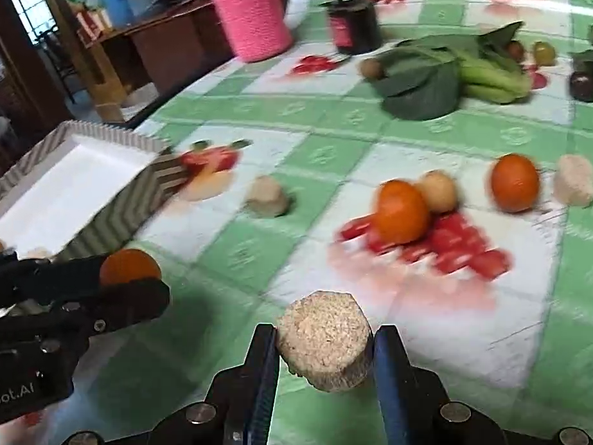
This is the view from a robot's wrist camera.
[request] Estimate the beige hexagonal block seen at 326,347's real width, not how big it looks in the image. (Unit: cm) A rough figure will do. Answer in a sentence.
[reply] From the image, the width of the beige hexagonal block seen at 326,347 is estimated at 3 cm.
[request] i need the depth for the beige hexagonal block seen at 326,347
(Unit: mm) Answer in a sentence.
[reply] From the lens, the beige hexagonal block seen at 326,347 is about 114 mm away.
